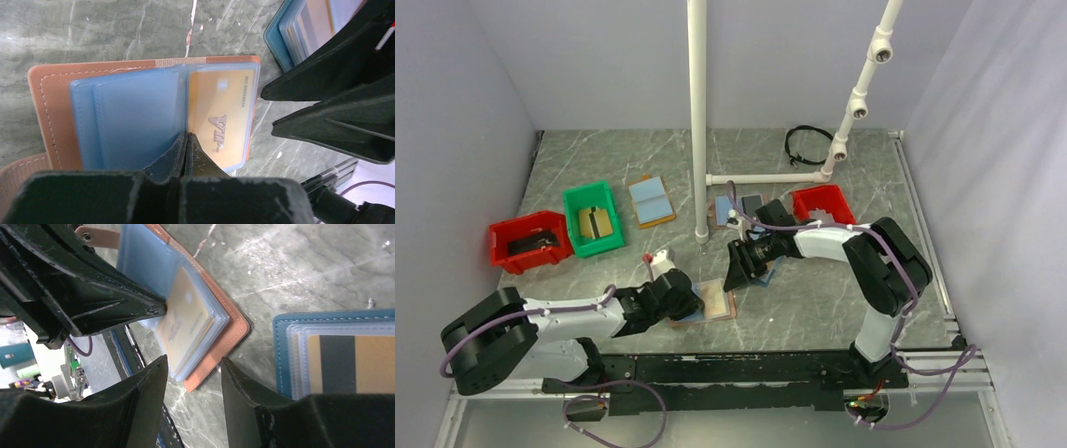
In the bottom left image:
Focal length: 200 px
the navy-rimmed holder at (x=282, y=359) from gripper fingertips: 2.4 inches
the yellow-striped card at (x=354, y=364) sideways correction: Right 2.7 inches
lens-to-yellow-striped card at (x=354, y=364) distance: 3.3 inches
